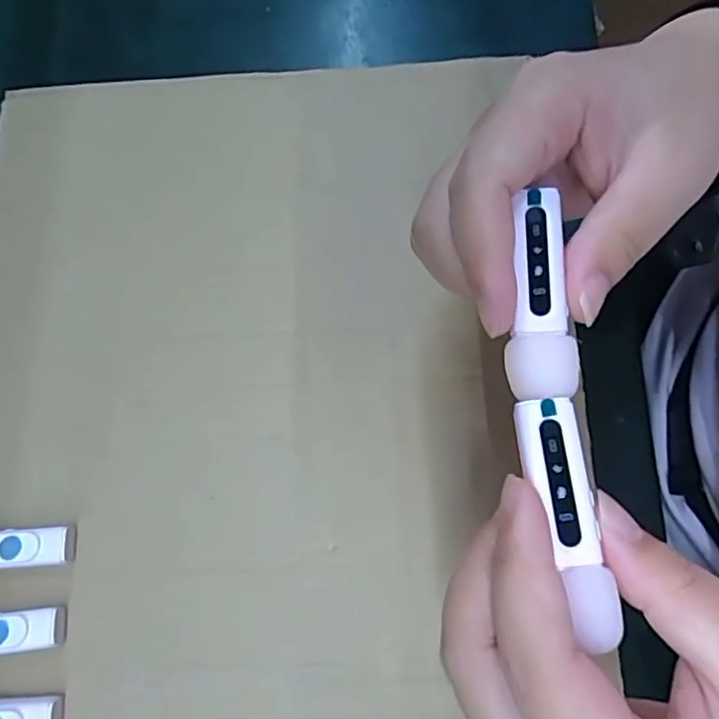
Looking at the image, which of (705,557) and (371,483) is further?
(705,557)

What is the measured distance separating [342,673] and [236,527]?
0.08m

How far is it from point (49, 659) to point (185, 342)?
0.15m

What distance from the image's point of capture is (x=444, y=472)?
270mm

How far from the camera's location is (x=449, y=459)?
0.892 ft

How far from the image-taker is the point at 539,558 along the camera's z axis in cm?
14.6

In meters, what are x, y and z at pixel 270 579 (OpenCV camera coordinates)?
(-0.039, 0.097, 0.258)

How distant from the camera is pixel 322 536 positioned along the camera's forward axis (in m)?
0.26

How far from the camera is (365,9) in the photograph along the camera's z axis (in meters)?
0.39

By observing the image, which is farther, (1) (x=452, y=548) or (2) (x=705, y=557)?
(2) (x=705, y=557)

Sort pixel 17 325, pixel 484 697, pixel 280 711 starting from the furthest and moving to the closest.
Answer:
pixel 17 325, pixel 280 711, pixel 484 697

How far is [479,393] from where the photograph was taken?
277 mm

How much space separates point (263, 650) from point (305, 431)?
0.10 m

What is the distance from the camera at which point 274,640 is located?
0.25 metres

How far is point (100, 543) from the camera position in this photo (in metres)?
0.26

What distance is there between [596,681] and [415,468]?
0.14 meters

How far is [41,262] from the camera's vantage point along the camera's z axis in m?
0.29

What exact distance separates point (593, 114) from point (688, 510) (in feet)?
0.87

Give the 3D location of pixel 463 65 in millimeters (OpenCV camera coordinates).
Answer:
(56, -158, 318)

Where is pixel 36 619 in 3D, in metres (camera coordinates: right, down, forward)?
(-0.136, 0.109, 0.244)

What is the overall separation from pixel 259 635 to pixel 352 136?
0.25 meters

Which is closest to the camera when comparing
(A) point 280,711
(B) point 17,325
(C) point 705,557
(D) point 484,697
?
(D) point 484,697

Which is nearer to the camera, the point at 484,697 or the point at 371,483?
the point at 484,697
